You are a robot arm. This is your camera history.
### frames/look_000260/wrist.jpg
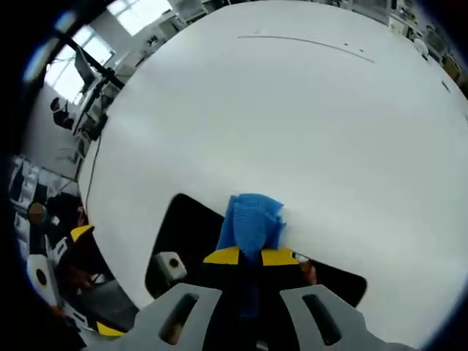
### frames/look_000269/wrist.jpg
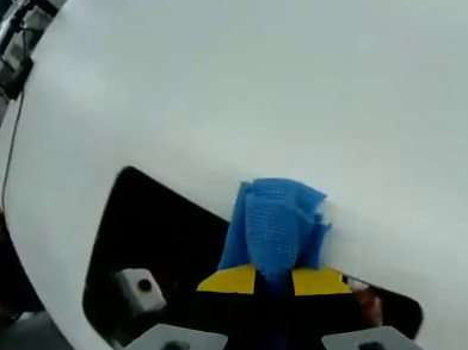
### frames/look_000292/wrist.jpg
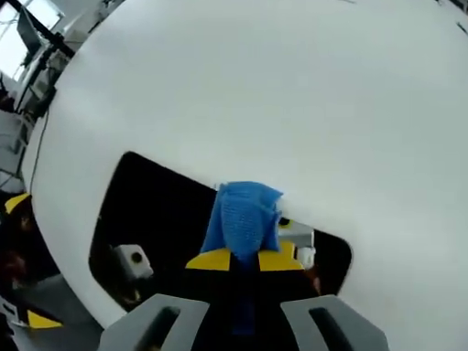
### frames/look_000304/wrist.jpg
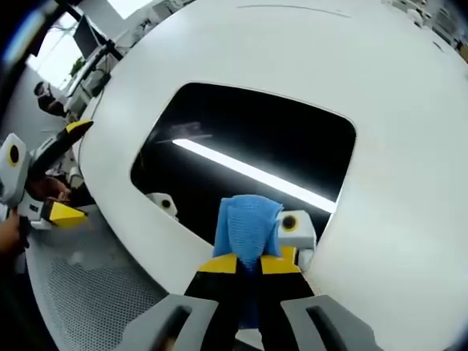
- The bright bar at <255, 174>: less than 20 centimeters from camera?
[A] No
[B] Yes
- B
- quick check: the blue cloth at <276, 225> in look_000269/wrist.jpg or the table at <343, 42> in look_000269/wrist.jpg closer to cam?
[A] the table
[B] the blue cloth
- B
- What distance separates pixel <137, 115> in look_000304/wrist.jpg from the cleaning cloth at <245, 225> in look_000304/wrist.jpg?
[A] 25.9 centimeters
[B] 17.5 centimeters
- A
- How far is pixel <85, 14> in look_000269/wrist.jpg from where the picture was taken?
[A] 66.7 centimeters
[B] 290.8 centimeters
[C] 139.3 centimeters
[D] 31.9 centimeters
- D
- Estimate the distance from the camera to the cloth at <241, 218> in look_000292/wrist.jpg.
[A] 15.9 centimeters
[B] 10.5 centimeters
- B
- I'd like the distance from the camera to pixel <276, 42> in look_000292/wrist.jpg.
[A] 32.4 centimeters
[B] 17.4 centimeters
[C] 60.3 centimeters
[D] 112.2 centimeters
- B
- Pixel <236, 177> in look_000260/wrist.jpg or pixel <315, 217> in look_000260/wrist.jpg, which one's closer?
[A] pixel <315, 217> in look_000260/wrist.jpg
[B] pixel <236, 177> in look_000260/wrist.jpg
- A
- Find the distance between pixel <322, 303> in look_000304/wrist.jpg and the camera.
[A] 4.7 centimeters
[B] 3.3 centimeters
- A
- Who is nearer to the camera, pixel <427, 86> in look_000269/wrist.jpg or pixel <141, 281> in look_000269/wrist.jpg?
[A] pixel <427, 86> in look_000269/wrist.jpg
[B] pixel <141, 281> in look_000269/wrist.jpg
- A
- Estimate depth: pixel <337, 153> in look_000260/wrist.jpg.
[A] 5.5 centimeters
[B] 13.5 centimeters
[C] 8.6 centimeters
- B
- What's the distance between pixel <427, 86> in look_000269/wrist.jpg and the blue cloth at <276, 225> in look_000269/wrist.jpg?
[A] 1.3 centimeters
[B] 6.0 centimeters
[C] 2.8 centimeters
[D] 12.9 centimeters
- D
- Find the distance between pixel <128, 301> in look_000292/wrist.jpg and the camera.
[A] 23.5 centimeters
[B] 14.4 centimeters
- B
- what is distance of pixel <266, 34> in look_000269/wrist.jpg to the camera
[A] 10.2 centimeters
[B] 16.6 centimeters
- B
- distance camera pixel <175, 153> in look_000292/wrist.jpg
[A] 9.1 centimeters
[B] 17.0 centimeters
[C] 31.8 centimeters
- B
